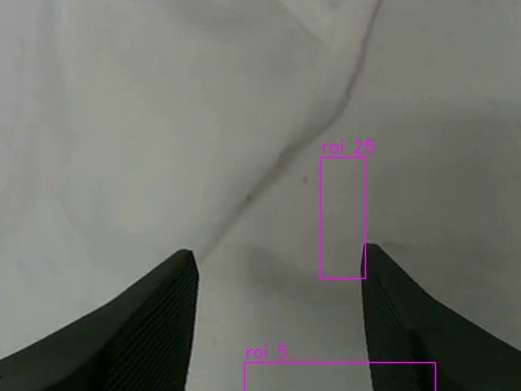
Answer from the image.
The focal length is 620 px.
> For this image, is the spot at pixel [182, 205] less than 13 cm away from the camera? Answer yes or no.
no
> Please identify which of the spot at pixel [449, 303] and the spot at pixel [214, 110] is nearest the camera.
the spot at pixel [449, 303]
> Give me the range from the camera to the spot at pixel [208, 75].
roughly 17.4 cm
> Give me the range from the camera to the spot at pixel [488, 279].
roughly 14.1 cm
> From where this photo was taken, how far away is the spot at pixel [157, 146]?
roughly 19.0 cm
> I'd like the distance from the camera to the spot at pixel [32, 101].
roughly 21.8 cm
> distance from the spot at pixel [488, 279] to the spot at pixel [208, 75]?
roughly 9.2 cm
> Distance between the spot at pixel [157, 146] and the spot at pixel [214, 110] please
roughly 2.5 cm
